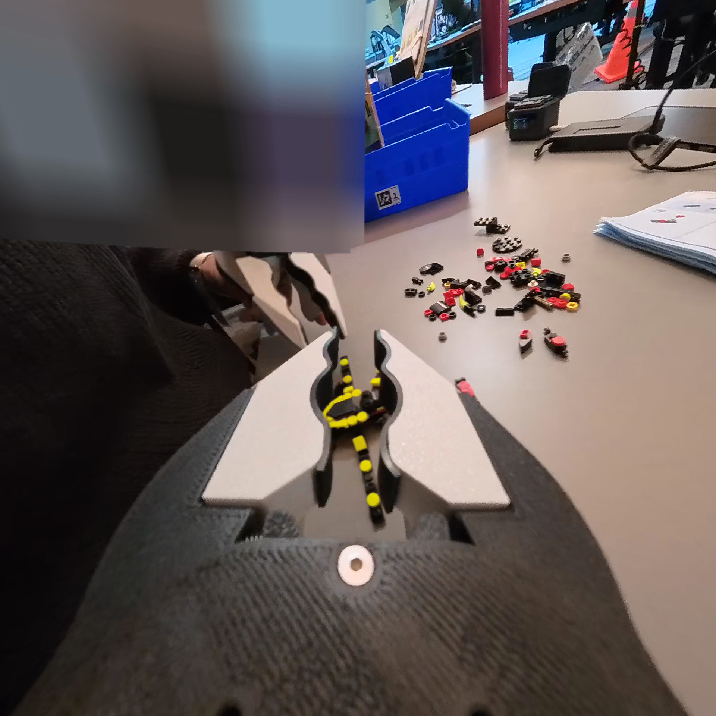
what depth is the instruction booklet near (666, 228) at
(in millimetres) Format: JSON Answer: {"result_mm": 273}
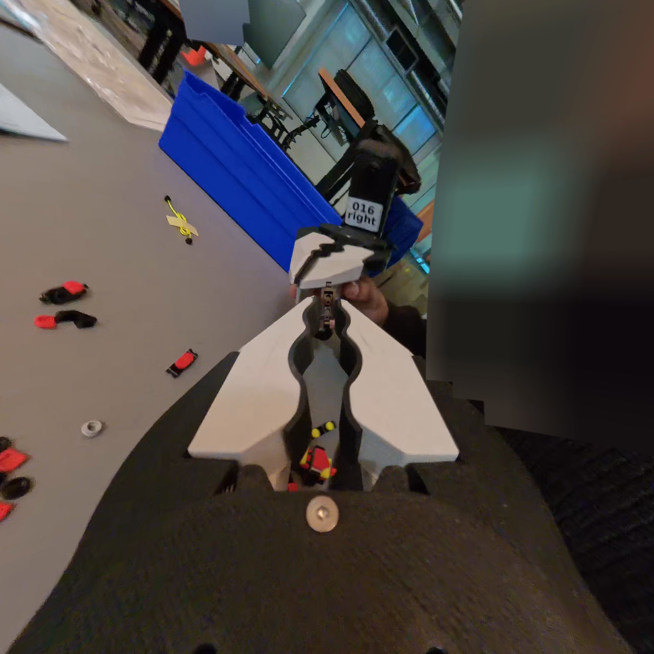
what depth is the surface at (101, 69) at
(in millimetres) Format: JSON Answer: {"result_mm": 403}
